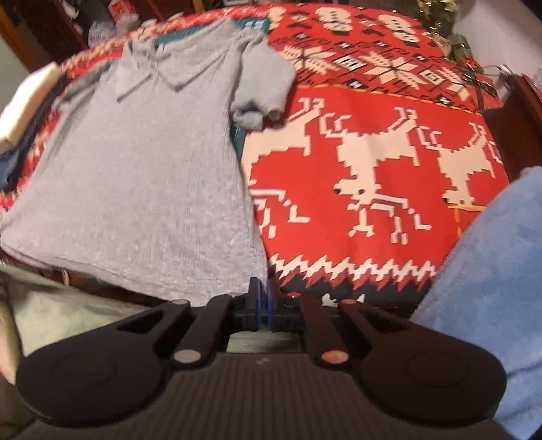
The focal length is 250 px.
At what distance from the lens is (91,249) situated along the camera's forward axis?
0.219 meters

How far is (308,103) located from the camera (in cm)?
25.1

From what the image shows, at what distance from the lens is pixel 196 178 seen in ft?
0.750

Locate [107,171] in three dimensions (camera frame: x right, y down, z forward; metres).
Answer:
(-0.181, -0.059, 0.251)

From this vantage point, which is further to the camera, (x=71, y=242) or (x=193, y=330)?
(x=71, y=242)

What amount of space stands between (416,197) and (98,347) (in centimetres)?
24.2

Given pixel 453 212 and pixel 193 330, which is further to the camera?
pixel 453 212

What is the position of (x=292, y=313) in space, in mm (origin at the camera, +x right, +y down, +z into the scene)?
(12, 34, 89)

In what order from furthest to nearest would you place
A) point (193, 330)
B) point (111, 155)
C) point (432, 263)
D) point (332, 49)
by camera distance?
point (332, 49), point (111, 155), point (432, 263), point (193, 330)

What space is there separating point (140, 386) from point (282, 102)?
253mm

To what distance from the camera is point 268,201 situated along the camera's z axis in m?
0.214

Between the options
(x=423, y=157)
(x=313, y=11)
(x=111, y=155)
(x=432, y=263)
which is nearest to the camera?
(x=432, y=263)

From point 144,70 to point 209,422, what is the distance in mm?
433

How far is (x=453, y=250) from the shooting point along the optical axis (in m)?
0.154

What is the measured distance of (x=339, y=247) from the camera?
0.191 meters

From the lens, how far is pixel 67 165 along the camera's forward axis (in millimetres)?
271

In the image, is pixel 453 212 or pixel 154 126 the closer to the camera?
pixel 453 212

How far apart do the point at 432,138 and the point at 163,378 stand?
11.69 inches

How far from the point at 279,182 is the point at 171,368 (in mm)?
187

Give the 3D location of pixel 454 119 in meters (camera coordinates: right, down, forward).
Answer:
(0.238, -0.126, 0.222)

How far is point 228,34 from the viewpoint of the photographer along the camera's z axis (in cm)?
30.5

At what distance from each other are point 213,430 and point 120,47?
655 millimetres

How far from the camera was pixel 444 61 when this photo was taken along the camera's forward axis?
26.4 cm
